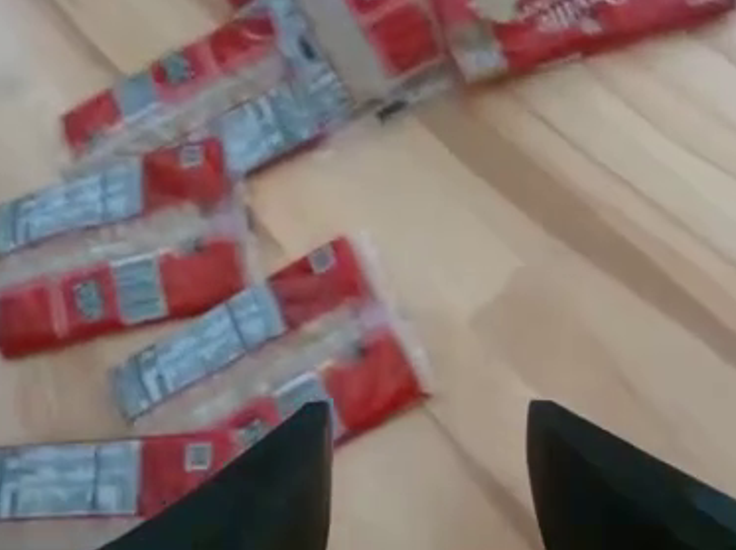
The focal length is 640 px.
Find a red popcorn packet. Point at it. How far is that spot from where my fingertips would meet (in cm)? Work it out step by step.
Where the fingertips would meet: pixel (439, 424), depth ≈ 10.9 cm
Red popcorn packet: pixel (531, 12), depth ≈ 36.9 cm
Forward = object depth - fingertip depth = 36.9 - 10.9 = 26.0 cm
Right of the fingertips ≈ 7.9 cm
Down from the fingertips ≈ -19.5 cm
Straight-line distance = √(forward² + right² + down²) = √(26.0² + 7.9² + (-19.5)²) = 33.4 cm
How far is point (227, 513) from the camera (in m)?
0.07
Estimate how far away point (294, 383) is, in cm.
33.9
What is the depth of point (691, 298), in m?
0.33
